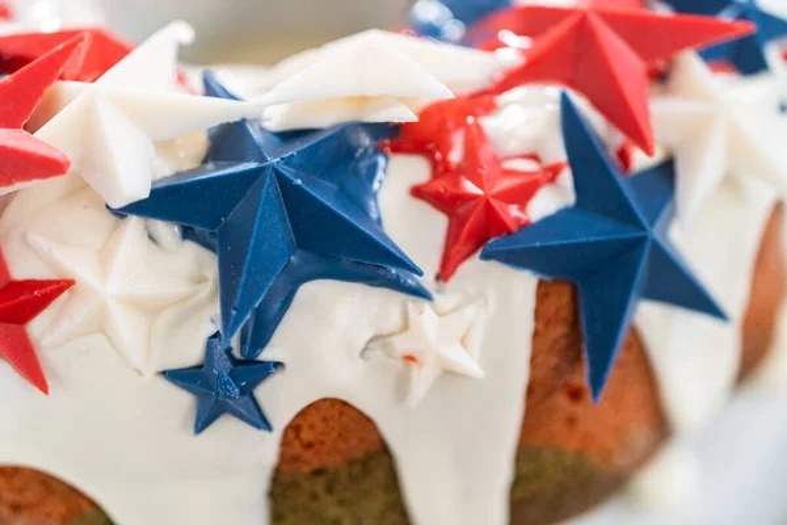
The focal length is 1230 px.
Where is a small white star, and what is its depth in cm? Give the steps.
Position in the image: (371, 80)
Edges: (261, 99), (497, 59)
Size in the image = sqrt((497 - 261)**2 + (99 - 59)**2) = 239 px
Real size ~ 4.0 cm
Distance = focal length * real size / size in the image = 1230 * 4.0 / 239 = 20.6 cm
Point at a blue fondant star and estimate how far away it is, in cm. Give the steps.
Position in the image: (278, 222)
Edges: (160, 180), (428, 293)
Size in the image = sqrt((428 - 160)**2 + (293 - 180)**2) = 291 px
Real size ~ 4.7 cm
Distance = focal length * real size / size in the image = 1230 * 4.7 / 291 = 19.9 cm
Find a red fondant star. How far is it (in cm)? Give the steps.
Position in the image: (482, 198)
Edges: (440, 276), (505, 167)
Size in the image = sqrt((505 - 440)**2 + (276 - 167)**2) = 127 px
Real size ~ 2.2 cm
Distance = focal length * real size / size in the image = 1230 * 2.2 / 127 = 21.3 cm
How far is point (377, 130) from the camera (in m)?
0.21
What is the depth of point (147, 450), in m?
0.21
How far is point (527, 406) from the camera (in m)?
0.23
